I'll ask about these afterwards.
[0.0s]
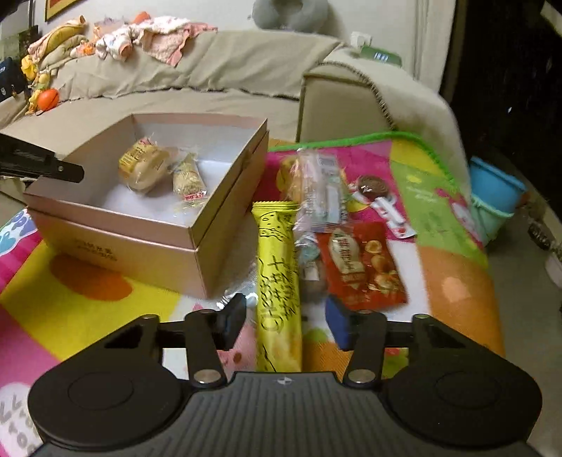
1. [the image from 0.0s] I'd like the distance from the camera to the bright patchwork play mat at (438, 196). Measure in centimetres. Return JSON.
{"answer_cm": 32.3}
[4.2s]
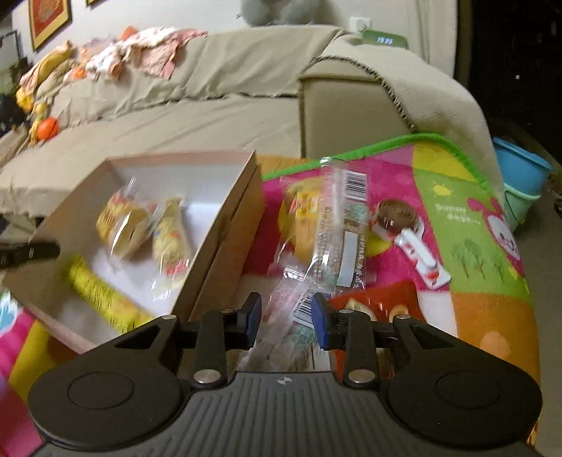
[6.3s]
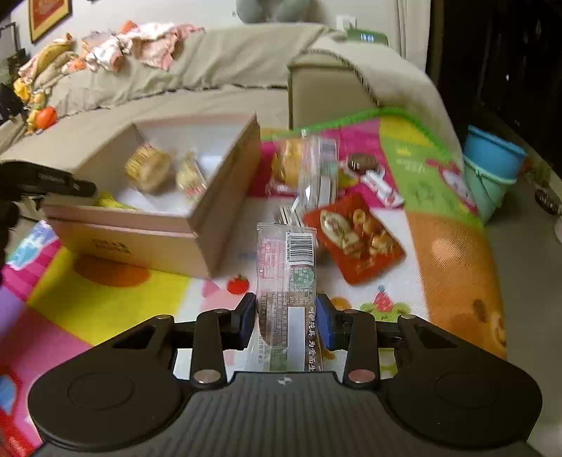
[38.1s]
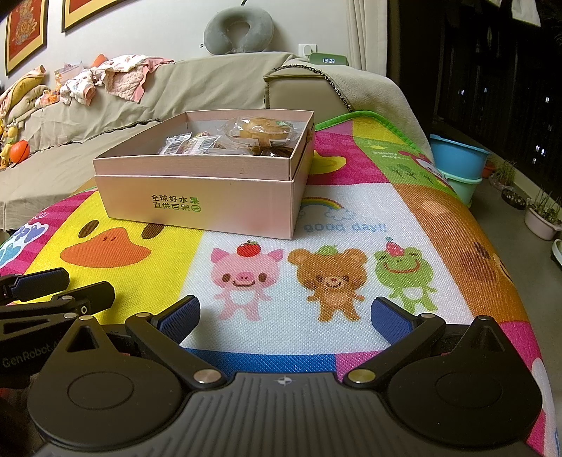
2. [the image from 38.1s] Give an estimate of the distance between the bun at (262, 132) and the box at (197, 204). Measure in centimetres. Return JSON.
{"answer_cm": 10.9}
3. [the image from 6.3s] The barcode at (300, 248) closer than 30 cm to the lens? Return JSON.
{"answer": true}
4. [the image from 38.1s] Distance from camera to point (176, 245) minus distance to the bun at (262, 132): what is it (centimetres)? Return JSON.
{"answer_cm": -5.4}
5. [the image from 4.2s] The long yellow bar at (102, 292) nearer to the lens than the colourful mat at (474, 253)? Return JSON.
{"answer": true}
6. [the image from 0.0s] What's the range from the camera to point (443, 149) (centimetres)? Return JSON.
{"answer_cm": 35.1}
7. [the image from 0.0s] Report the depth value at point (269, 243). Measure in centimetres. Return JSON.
{"answer_cm": 14.5}
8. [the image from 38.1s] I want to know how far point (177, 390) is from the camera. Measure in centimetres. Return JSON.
{"answer_cm": 4.8}
